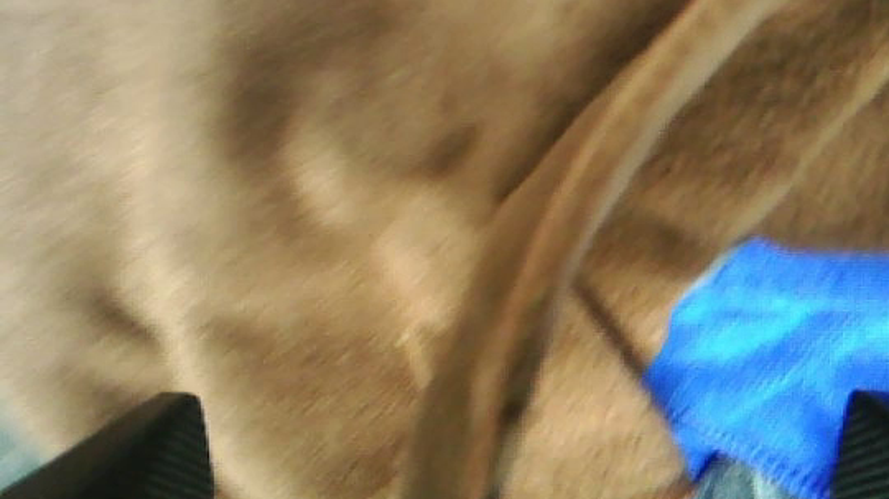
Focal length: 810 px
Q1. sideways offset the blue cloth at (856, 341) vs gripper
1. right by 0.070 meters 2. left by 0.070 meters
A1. 1

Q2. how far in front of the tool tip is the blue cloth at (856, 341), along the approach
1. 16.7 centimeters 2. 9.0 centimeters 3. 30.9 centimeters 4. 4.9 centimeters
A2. 4

